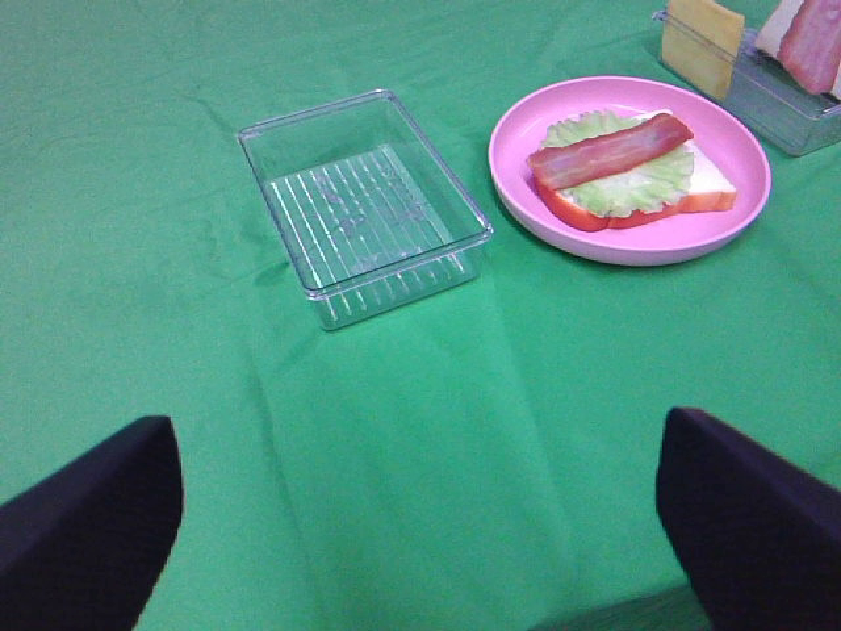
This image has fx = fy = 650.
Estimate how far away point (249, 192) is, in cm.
53.7
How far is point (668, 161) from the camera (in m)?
0.50
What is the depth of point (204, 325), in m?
0.45
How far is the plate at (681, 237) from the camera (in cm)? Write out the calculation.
Physical size ~ 20.5 cm
Opposite edges: (492, 170), (769, 170)
Size in pixels = 769 - 492 = 277 px
Depth = focal length * physical size / size in pixels = 650 * 20.5 / 277 = 48.1 cm
